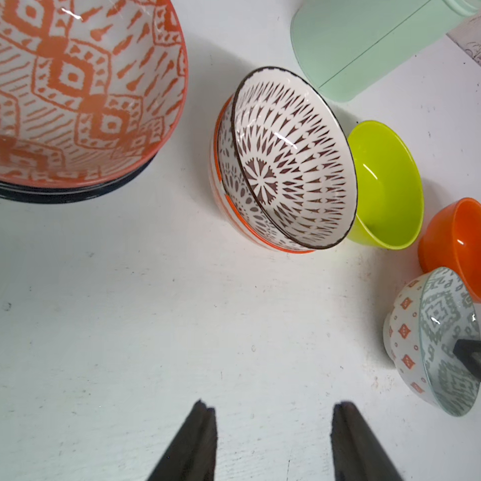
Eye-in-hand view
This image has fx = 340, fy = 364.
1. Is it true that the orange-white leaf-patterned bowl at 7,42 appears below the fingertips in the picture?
No.
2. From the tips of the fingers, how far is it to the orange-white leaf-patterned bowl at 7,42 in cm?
It's 19.7 cm.
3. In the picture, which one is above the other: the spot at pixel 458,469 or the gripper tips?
In the picture, the gripper tips are above the spot at pixel 458,469.
